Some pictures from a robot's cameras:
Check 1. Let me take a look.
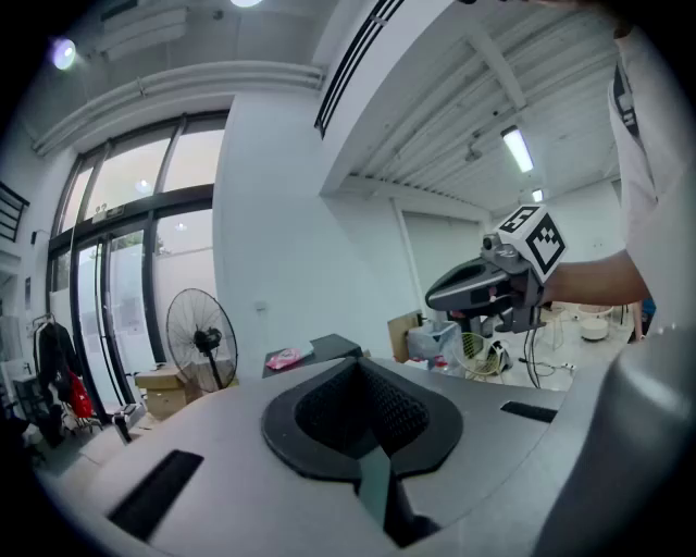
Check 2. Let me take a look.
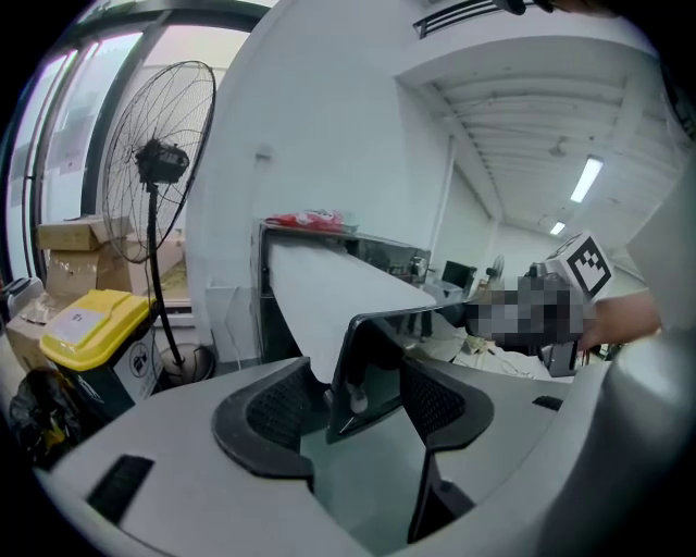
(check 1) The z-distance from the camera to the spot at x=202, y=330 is 96 cm.
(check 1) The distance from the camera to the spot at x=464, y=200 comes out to 332 cm.
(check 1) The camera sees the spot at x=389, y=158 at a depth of 176 cm.
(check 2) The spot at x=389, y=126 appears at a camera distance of 109 cm.
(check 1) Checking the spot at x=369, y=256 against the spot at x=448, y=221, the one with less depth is the spot at x=369, y=256.
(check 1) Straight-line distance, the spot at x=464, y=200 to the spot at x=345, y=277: 367 cm.
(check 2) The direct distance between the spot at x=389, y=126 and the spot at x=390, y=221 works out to 85 cm.
